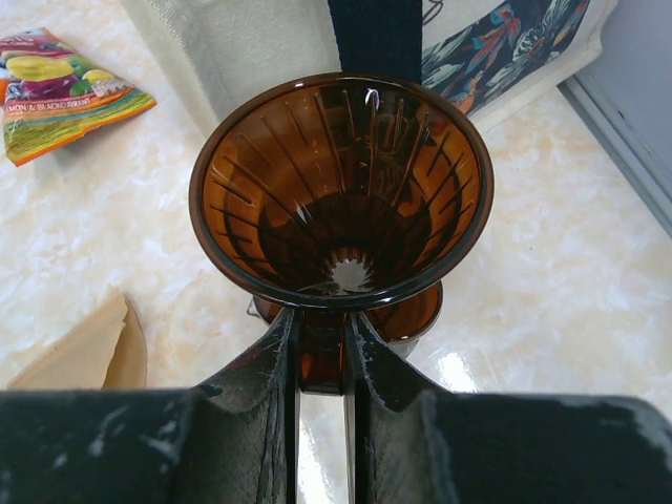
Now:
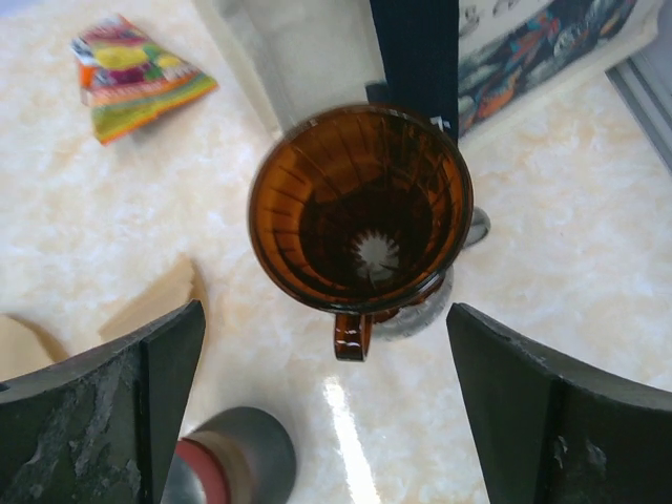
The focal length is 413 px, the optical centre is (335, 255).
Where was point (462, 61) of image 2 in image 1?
[425, 54]
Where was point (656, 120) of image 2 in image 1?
[610, 131]
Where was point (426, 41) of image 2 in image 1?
[386, 22]
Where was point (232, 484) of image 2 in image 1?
out of view
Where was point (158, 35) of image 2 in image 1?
[88, 51]
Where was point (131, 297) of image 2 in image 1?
[51, 342]
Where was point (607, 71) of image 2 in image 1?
[558, 86]
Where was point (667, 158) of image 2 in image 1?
[625, 168]
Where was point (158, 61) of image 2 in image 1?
[86, 75]
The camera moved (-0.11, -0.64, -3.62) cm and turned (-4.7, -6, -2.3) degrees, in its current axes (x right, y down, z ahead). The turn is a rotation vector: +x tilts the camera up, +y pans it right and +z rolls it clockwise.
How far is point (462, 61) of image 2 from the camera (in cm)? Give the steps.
Match in image 1: (425, 54)
Lens distortion: small
Without the rotation = (425, 54) rotated by (4.7, 6, 2.3) degrees = (486, 8)
Disparity in y = 8 - 61 = -53 px
Pixels from centre = 8 - 255 = -247 px
Depth = (focal length * move down - pixels from centre * move ahead) / disparity = (413 * (-0.64) - (-247) * (-3.62)) / (-53) = (-264.32 - 894.14) / (-53) = -1158.46 / (-53) = 21.9 cm
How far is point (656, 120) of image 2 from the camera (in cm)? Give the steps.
Match in image 1: (610, 131)
Lens distortion: small
Without the rotation = (610, 131) rotated by (4.7, 6, 2.3) degrees = (693, 94)
Disparity in x = 693 - 656 = 37 px
Pixels from centre = 693 - 335 = 358 px
Depth = (focal length * move right - pixels from centre * move ahead) / disparity = (413 * (-0.11) - 358 * (-3.62)) / 37 = (-45.43 - (-1295.96)) / 37 = 1250.53 / 37 = 33.8 cm
